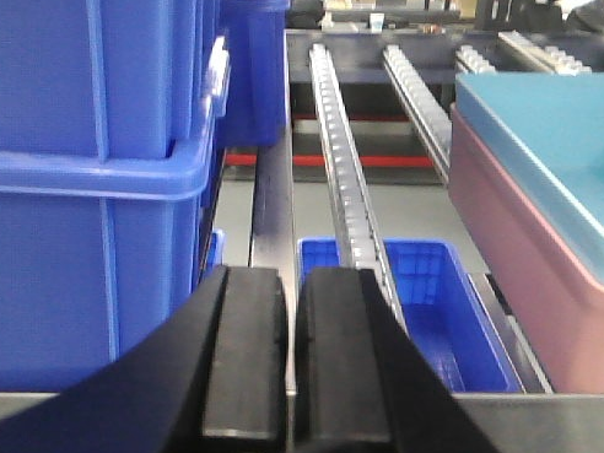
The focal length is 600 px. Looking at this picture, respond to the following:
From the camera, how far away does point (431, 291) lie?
1440 millimetres

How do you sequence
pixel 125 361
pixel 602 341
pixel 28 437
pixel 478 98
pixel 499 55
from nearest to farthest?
pixel 28 437
pixel 125 361
pixel 602 341
pixel 478 98
pixel 499 55

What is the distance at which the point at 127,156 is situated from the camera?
304 mm

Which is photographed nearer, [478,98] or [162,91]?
[162,91]

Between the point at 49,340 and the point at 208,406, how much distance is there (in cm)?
31.3

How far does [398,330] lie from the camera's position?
0.323 ft

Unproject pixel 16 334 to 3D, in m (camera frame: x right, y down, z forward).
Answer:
(-0.166, 0.063, 0.355)

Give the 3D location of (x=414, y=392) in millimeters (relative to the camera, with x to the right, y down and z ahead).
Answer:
(15, 22, 82)

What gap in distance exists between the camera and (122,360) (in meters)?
0.09

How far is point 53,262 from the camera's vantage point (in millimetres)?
327

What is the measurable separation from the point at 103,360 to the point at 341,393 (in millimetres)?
321

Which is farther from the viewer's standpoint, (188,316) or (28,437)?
(188,316)

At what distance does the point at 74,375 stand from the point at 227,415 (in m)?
0.33

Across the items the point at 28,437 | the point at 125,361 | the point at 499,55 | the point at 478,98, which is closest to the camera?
the point at 28,437

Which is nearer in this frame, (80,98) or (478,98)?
(80,98)

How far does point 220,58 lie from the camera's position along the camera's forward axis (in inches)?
20.28

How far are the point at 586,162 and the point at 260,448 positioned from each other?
0.68m

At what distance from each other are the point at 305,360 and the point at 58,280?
0.905 feet

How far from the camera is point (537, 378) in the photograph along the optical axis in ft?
1.41

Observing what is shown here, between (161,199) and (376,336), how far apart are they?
0.22 metres

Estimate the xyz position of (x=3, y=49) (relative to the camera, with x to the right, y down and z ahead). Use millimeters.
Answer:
(-137, -81, 270)

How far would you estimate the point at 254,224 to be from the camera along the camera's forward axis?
21.97 inches

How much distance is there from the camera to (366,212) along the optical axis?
61.3cm
